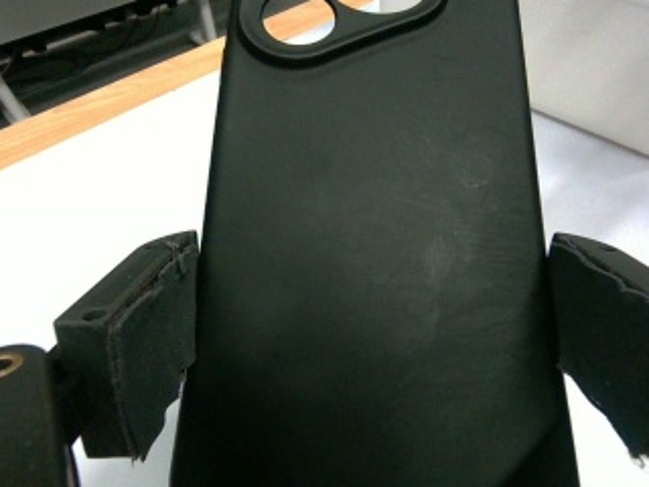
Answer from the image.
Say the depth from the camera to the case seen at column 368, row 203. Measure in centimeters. The camera is separated from the case seen at column 368, row 203 by 9.9 cm.
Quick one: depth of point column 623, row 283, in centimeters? The camera sees point column 623, row 283 at a depth of 7.3 cm.
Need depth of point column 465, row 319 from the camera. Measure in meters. In camera coordinates, point column 465, row 319 has a depth of 0.090 m.
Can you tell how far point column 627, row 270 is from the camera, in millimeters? Along the camera's viewing axis, point column 627, row 270 is 76 mm out.
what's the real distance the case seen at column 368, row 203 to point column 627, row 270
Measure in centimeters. Measured in 3D, the distance from the case seen at column 368, row 203 to point column 627, row 270 is 5.1 cm.
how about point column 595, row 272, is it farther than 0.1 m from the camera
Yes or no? no
